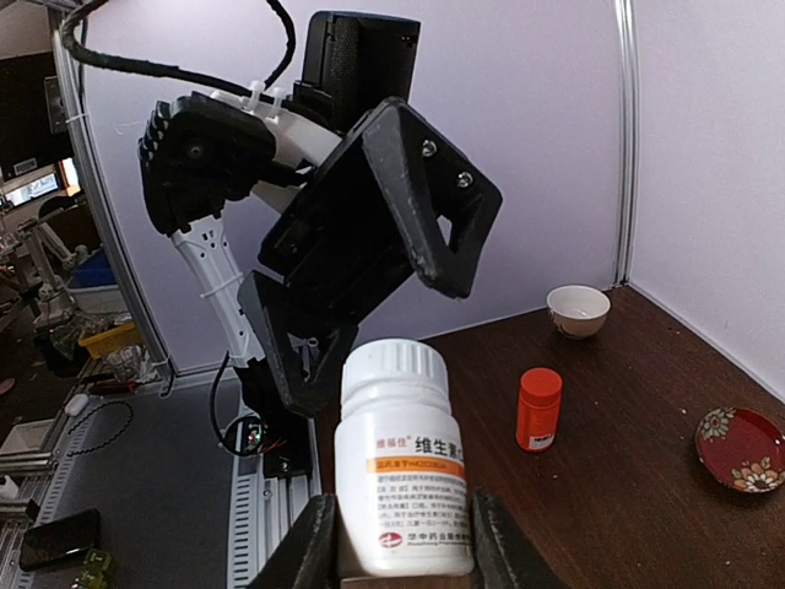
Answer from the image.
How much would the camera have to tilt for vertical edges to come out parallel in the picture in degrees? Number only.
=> 28
